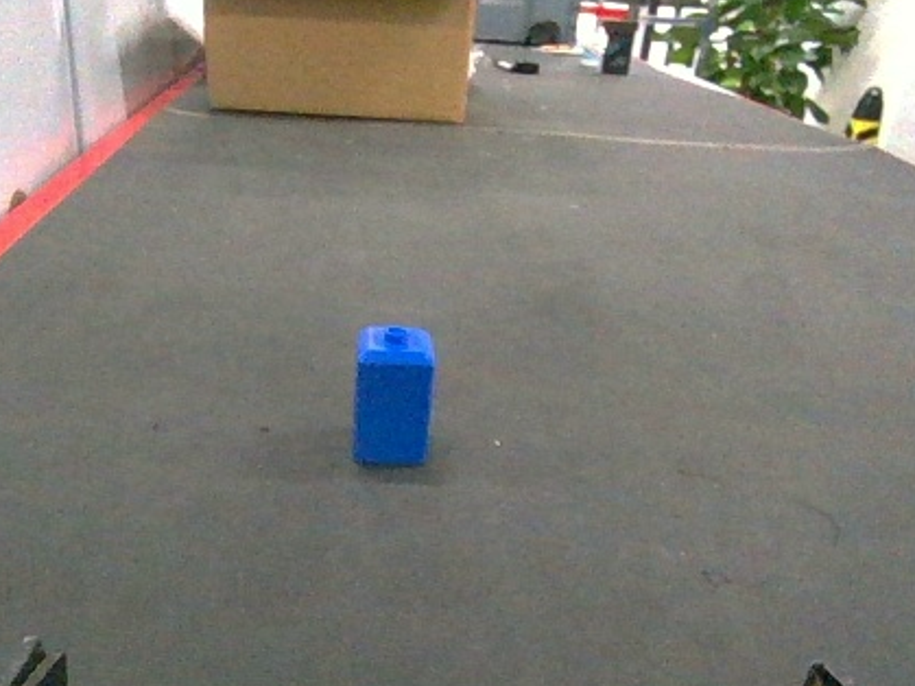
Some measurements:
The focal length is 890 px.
Tip to tip, the bright-blue block measures about 84 mm.
From the look of it, the bright-blue block is 529 mm from the camera.
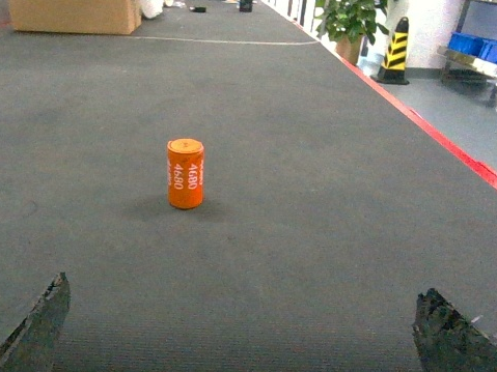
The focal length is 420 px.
Tip to tip, the small orange cylinder measures about 88 mm.
From the look of it, the small orange cylinder is 501 mm from the camera.
